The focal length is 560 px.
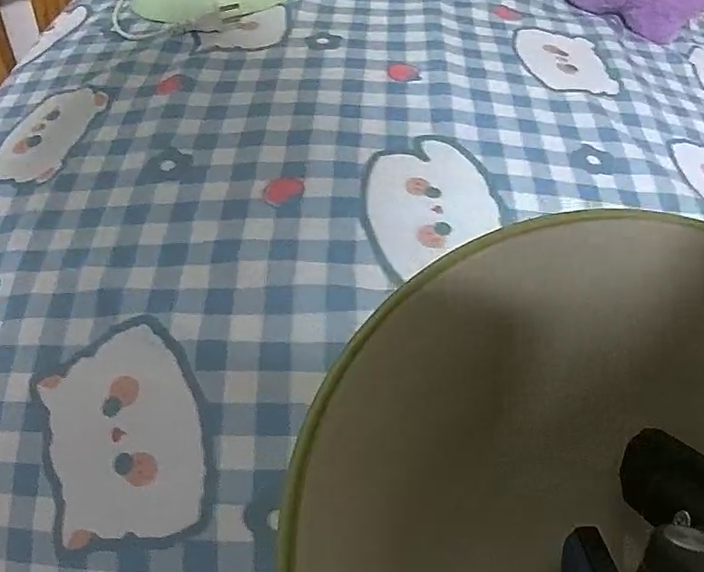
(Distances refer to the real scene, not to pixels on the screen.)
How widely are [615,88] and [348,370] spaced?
0.406 meters

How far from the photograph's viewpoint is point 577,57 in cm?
41.1

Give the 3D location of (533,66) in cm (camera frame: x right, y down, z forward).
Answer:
(13.1, -17.5, 39.4)

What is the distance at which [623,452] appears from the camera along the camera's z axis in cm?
10.8

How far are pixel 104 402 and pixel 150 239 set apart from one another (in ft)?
0.297

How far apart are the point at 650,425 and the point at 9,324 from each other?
285mm

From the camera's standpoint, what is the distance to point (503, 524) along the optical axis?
0.101m

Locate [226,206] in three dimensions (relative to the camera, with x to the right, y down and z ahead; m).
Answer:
(-0.068, -0.044, 0.294)

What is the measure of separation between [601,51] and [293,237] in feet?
1.064

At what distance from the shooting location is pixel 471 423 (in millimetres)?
99

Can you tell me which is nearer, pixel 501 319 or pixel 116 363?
pixel 501 319

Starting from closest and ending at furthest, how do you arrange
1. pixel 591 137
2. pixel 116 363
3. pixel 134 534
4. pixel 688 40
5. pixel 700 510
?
pixel 700 510
pixel 134 534
pixel 116 363
pixel 591 137
pixel 688 40

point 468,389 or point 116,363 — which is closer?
point 468,389

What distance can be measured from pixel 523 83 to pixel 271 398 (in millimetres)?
290

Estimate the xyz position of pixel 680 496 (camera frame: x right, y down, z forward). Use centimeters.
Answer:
(6.0, 3.8, 8.4)

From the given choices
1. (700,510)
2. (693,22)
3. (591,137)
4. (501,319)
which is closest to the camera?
(700,510)

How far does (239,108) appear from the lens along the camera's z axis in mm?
345

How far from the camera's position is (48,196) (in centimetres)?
30.2

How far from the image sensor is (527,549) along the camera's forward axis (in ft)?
0.327

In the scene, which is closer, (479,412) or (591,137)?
(479,412)

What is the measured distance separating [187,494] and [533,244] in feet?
0.576

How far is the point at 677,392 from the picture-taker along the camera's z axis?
105mm

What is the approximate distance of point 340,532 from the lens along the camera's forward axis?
0.075 meters
